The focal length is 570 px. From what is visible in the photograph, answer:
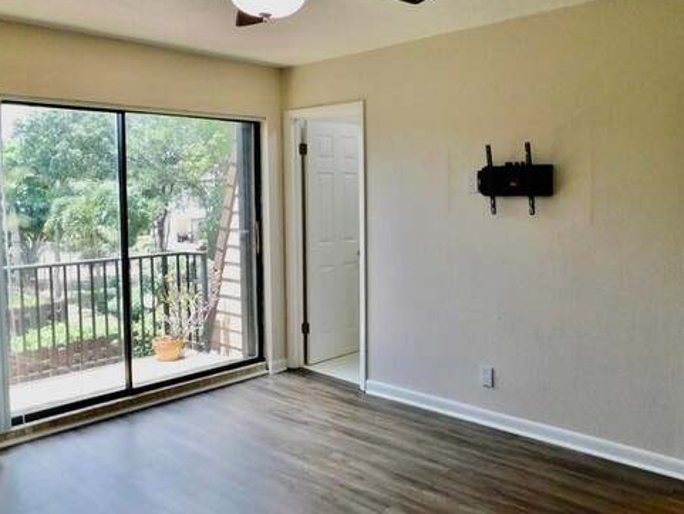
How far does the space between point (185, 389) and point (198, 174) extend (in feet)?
5.47

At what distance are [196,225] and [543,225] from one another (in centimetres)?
261

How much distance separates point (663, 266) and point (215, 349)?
331 cm

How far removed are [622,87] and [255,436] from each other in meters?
2.92

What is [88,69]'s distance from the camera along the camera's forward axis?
3.56 m

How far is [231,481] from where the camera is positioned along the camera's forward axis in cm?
303

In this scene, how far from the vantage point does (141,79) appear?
384 centimetres

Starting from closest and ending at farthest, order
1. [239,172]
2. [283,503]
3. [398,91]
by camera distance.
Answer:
1. [283,503]
2. [398,91]
3. [239,172]

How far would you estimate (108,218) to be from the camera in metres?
3.91

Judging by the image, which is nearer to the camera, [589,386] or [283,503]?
[283,503]

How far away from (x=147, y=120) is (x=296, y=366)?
2.41 metres

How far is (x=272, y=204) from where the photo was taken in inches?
188

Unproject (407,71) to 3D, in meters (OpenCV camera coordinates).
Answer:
(0.45, -1.29, 3.96)

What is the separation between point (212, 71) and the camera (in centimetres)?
426

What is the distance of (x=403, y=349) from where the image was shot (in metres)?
4.20

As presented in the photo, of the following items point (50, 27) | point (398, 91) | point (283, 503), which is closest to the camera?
point (283, 503)

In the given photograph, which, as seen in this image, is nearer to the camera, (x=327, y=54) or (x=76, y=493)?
(x=76, y=493)

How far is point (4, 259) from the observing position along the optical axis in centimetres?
338

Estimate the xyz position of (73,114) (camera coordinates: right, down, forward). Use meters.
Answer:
(-1.79, -0.95, 3.65)

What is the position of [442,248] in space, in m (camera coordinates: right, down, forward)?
(0.68, -0.06, 3.91)

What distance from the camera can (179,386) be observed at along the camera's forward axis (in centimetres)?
428

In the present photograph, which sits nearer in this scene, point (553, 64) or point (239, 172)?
point (553, 64)

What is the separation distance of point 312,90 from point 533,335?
2.51m
